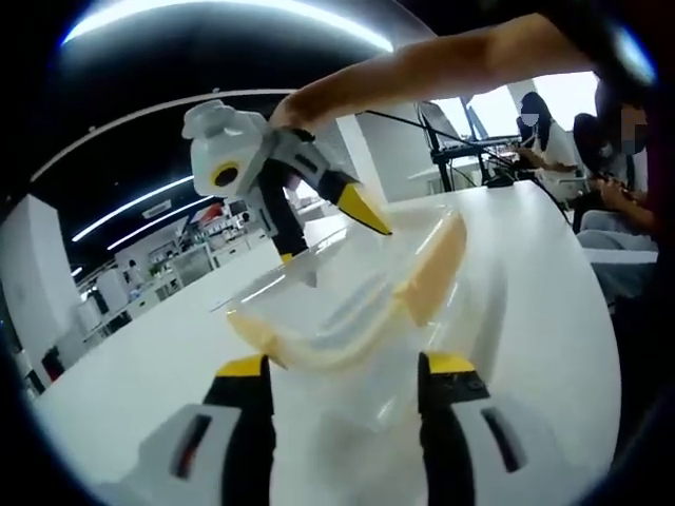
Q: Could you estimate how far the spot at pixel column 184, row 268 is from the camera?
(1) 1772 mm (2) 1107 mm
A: 1
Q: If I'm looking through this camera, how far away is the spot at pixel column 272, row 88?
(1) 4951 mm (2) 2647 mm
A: 2
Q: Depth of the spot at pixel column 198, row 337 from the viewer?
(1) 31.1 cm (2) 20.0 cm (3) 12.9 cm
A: 1
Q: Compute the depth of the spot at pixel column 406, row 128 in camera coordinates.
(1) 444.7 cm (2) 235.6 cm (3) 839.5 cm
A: 1
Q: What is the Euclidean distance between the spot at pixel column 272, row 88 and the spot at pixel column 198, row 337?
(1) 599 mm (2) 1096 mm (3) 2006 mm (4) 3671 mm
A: 4
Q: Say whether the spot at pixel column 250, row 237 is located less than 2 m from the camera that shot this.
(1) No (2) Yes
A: 1
